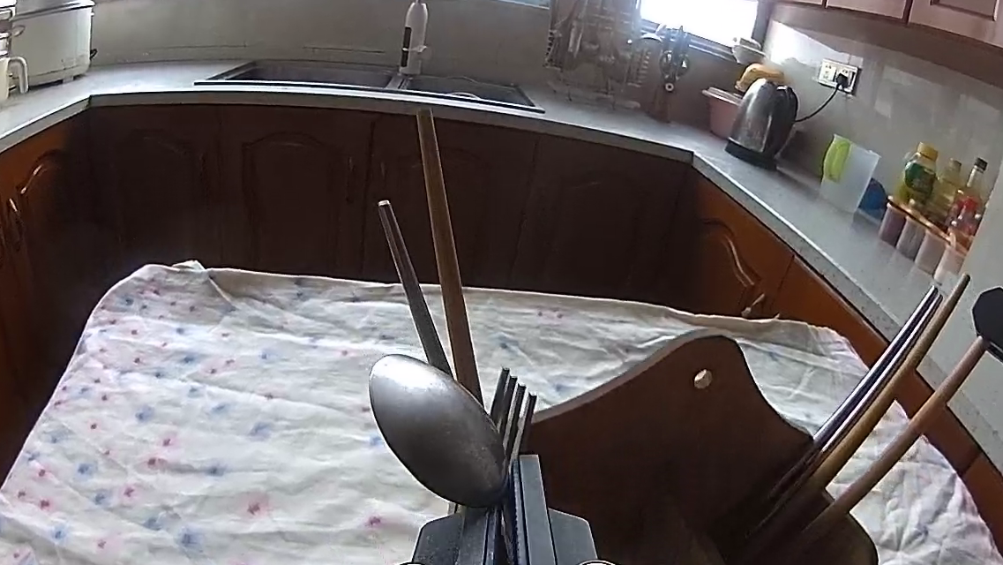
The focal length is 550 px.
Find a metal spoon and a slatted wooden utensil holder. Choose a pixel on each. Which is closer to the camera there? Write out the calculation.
Metal spoon: at (434, 425), depth ≈ 10.1 cm
Slatted wooden utensil holder: at (669, 457), depth ≈ 17.2 cm
Compare the depths: 10.1 < 17.2
Answer: metal spoon
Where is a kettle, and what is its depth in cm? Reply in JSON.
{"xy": [767, 110], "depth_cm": 115.4}
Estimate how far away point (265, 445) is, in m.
0.319
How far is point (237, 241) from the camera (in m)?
1.170
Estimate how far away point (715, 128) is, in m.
1.484
